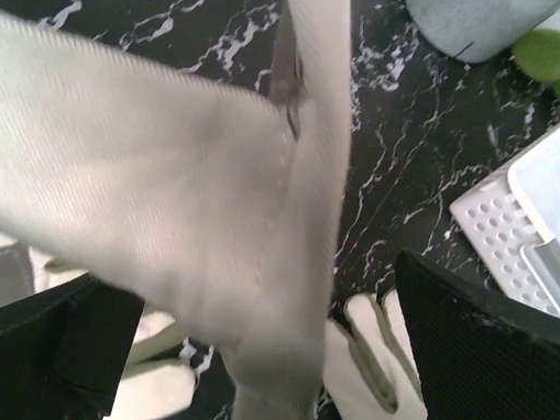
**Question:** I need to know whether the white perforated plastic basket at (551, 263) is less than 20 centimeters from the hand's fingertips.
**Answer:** No.

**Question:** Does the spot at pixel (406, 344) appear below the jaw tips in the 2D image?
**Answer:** Yes.

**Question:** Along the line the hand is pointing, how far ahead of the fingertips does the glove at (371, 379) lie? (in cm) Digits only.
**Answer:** 2.4

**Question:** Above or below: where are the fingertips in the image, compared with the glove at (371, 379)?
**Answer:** Above.

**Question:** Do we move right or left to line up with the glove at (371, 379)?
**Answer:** right

